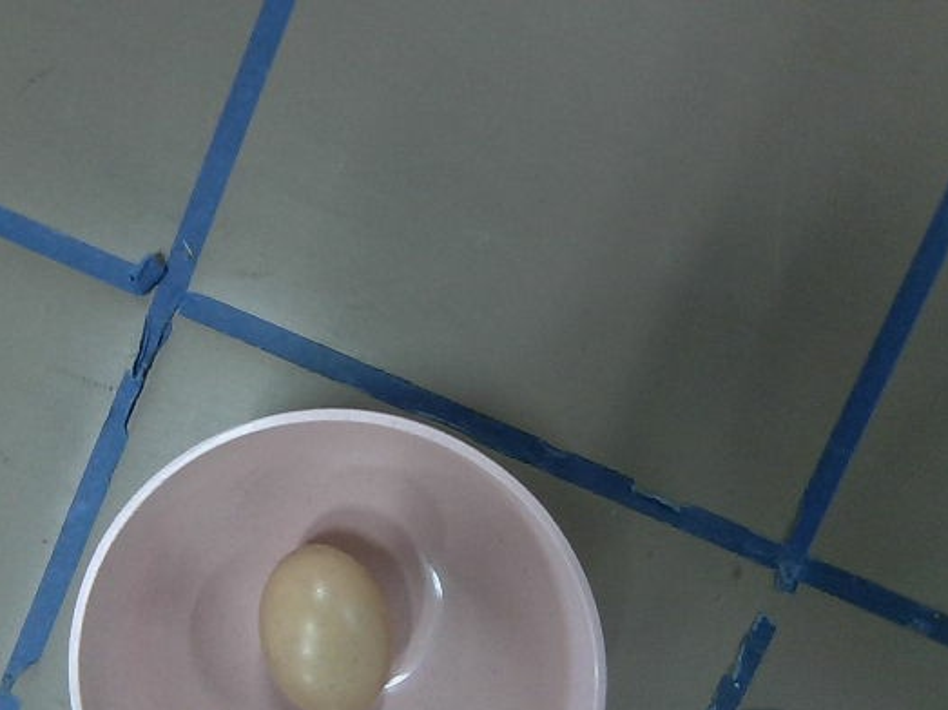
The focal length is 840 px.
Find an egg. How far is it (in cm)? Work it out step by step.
Pixel: (321, 605)
Opposite edges: (262, 637), (386, 626)
Apparent size = √((386 − 262)² + (637 − 626)²) = 124 px
Real size ≈ 4.1 cm
Depth = focal length × real size ÷ apparent size = 840 × 4.1 ÷ 124 = 27.8 cm
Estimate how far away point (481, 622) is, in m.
0.29
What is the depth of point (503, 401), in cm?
29.4
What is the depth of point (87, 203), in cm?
29.0
